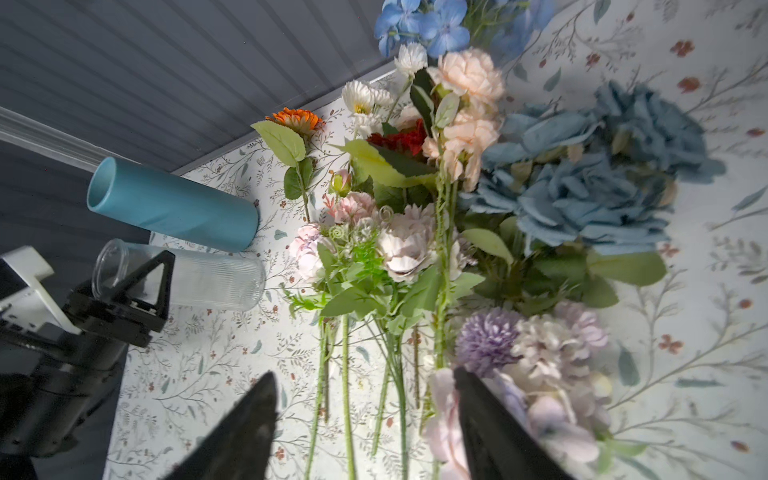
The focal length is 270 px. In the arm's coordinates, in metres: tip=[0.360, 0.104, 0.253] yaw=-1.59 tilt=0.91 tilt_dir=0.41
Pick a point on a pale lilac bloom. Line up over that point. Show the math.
Pale lilac bloom: at (448, 415)
Spot straight below the gripper: (454, 355)
Gap right in the picture ≈ 0.005 m, after correcting for the viewing angle (in raw pixels, the point is left of the landing spot)
Gap up in the picture ≈ -0.028 m
Picture right, in the arm's axes = (cos(yaw), sin(yaw)) = (cos(-1.59), sin(-1.59)) = (-0.019, -1.000)
Picture up, in the arm's axes = (-sin(yaw), cos(yaw)) = (1.000, -0.019)
Move = gap right · picture right + gap up · picture up = 0.005 · (-0.019, -1.000) + (-0.028) · (1.000, -0.019) = (-0.028, -0.004) m
Target = tip + move = (0.360, 0.104) + (-0.028, -0.004) = (0.332, 0.100) m
Distance to move = √((-0.028)² + (-0.004)²) = 0.028 m
Lined up to begin with (within 0.02 m)? 0.028 ≥ 0.02, so no
